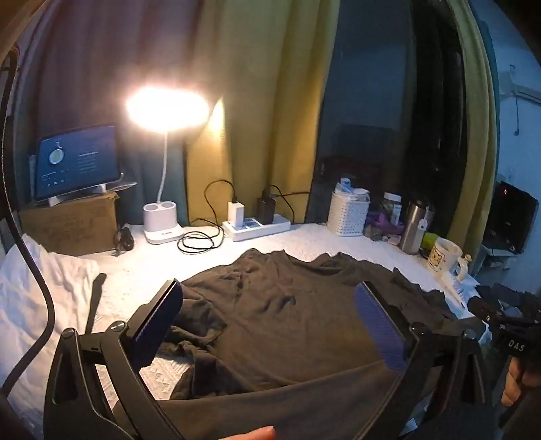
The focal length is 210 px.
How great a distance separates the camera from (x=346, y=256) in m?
0.462

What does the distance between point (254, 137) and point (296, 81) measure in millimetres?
187

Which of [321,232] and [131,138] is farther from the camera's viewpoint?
[321,232]

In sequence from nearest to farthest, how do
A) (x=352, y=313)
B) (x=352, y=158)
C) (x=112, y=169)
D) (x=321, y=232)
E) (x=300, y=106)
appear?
(x=352, y=313), (x=112, y=169), (x=300, y=106), (x=321, y=232), (x=352, y=158)

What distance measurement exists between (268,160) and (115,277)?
47.5 cm

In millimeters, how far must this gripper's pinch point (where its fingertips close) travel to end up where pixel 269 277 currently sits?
260

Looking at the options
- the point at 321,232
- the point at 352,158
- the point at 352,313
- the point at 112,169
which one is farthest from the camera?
the point at 352,158

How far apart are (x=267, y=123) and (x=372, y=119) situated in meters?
0.475

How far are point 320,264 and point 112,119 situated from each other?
2.005 ft

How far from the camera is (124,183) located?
390mm

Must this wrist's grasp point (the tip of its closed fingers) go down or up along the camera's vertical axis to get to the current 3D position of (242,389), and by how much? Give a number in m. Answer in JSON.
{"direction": "down", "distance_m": 0.153}

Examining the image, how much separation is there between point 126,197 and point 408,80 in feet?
4.518

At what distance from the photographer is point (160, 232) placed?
48.0 centimetres

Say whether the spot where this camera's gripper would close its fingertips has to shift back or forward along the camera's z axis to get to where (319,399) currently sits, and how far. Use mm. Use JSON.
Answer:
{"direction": "forward", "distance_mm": 34}

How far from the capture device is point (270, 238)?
1.807 ft

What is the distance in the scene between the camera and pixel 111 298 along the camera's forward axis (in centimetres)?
26.6

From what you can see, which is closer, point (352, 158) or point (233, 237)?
point (233, 237)

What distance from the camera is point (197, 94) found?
372mm

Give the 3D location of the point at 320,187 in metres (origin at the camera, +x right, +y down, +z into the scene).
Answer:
(0.153, -0.110, 0.601)

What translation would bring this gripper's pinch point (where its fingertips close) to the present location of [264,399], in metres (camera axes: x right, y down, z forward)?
(-0.004, 0.150, 0.031)

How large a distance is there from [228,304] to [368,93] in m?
0.850

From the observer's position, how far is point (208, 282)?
0.339m

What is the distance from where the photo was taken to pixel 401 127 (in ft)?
2.536

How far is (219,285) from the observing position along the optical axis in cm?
33.8

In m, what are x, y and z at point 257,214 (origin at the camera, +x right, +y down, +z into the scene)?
(-0.032, -0.027, 0.581)

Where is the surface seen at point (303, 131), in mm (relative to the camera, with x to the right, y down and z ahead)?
(87, -234, 487)

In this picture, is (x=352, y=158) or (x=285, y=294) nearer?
(x=285, y=294)
